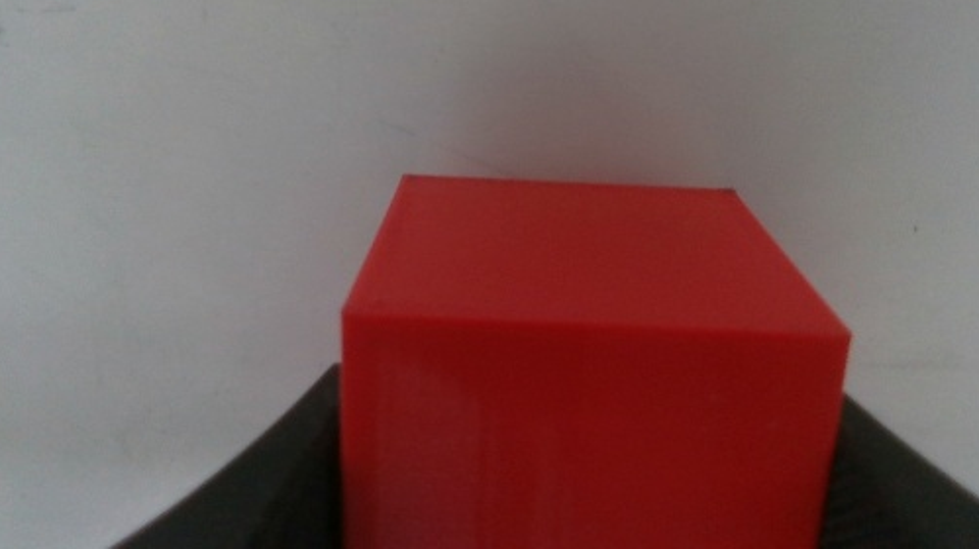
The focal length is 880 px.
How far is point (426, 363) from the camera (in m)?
0.08
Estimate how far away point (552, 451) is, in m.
0.09
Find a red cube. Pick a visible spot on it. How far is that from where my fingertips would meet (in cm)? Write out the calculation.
Where the fingertips would meet: pixel (557, 439), depth ≈ 11.9 cm
Red cube: pixel (587, 363), depth ≈ 8.4 cm
Ahead = object depth - fingertip depth = 8.4 - 11.9 = -3.5 cm
Right of the fingertips ≈ 0.1 cm
Down from the fingertips ≈ -1.7 cm
Straight-line distance = sqrt(ahead^2 + right^2 + down^2) = sqrt((-3.5)^2 + 0.1^2 + (-1.7)^2) = 3.9 cm
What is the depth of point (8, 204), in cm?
14.4
